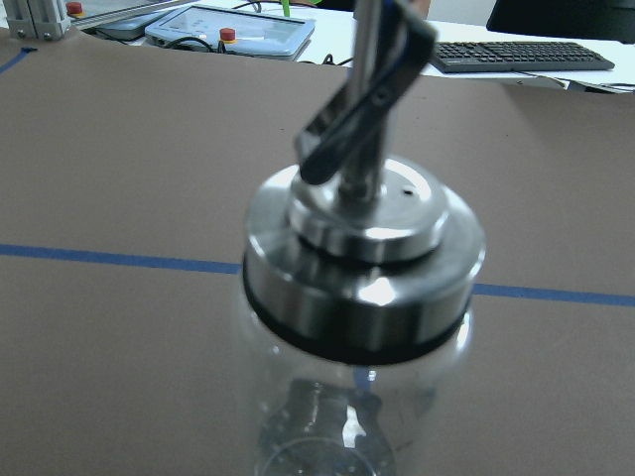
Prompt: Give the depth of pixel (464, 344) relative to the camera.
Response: 28.4 centimeters.

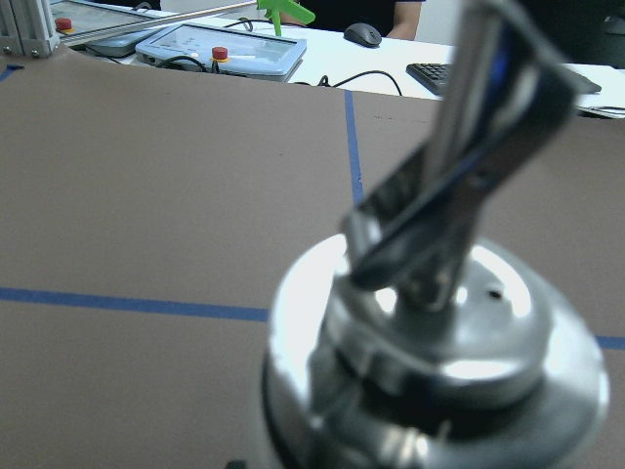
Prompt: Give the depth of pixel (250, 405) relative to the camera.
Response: 23.5 centimeters.

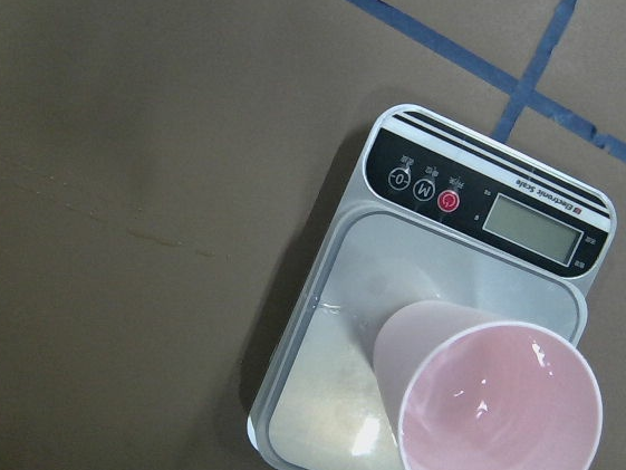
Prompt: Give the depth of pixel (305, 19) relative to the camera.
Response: 27.8 centimeters.

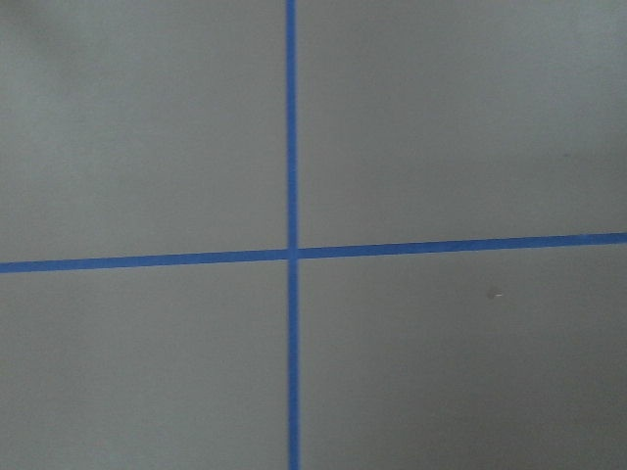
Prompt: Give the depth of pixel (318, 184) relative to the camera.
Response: 43.5 centimeters.

